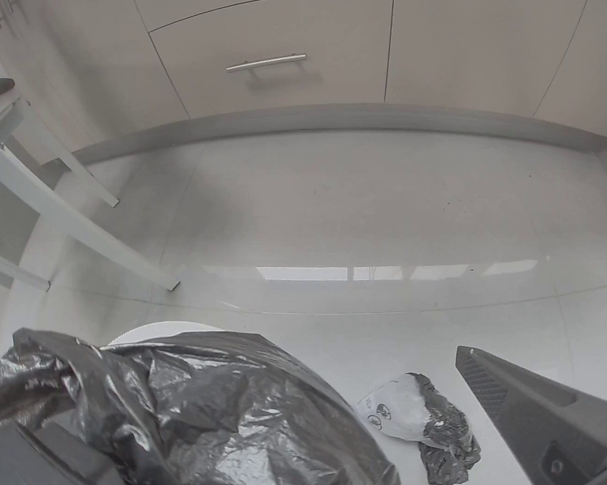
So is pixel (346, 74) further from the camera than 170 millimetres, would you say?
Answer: yes
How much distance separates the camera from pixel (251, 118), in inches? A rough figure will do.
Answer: The camera is 23 inches from pixel (251, 118).
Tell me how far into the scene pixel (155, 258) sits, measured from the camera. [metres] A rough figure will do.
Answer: Estimated at 0.49 metres.
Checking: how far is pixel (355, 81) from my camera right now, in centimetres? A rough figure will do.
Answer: Looks like 41 centimetres.
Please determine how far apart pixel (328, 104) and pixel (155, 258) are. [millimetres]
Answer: I'd say 497 millimetres.
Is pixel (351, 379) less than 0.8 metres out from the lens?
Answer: yes
